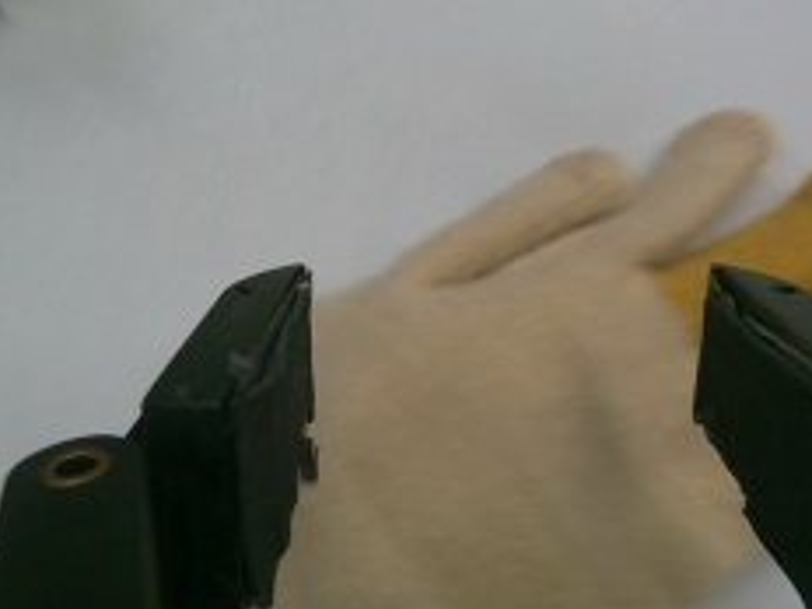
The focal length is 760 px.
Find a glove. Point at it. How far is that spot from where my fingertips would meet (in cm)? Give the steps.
Where the fingertips would meet: at (503, 323), depth ≈ 11.2 cm
Glove: at (523, 530), depth ≈ 12.2 cm
Forward = object depth − fingertip depth = 12.2 − 11.2 = 1.0 cm
Right of the fingertips ≈ 0.4 cm
Down from the fingertips ≈ 3.4 cm
Straight-line distance = √(forward² + right² + down²) = √(1.0² + 0.4² + 3.4²) = 3.6 cm
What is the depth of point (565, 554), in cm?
11.9
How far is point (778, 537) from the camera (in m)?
0.079
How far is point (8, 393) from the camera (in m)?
0.164
